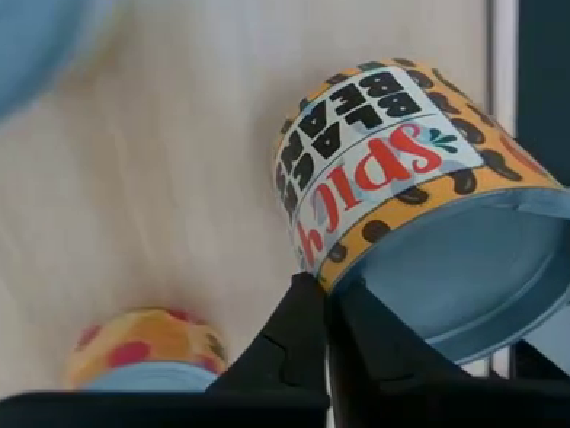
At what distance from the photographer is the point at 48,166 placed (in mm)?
147

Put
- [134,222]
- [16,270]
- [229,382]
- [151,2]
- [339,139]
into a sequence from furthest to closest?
[16,270] → [134,222] → [151,2] → [339,139] → [229,382]

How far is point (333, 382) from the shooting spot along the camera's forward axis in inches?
3.36

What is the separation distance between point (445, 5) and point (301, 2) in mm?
50

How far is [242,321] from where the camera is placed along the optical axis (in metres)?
0.180

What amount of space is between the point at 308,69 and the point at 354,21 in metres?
0.021

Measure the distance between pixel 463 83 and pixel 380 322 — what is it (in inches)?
4.82

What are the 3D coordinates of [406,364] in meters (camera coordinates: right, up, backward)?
(0.017, -0.021, -0.067)

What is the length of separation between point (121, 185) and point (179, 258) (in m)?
0.032

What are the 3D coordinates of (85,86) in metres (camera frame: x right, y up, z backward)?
(-0.061, 0.039, -0.142)

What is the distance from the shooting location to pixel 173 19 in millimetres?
139

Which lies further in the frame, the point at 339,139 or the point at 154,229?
the point at 154,229

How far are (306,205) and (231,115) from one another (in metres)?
0.058

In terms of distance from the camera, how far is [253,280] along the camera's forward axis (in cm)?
17.5

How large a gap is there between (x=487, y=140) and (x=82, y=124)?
4.55 inches

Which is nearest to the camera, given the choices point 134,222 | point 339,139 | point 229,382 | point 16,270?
point 229,382

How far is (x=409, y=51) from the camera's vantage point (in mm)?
162

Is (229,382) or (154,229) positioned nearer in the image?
(229,382)

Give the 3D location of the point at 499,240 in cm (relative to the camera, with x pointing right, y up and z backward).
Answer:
(5.1, -0.7, -11.5)

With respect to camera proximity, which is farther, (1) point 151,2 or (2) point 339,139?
(1) point 151,2

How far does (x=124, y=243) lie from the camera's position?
0.528ft

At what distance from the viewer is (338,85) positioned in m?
0.120

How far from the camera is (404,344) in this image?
0.239ft
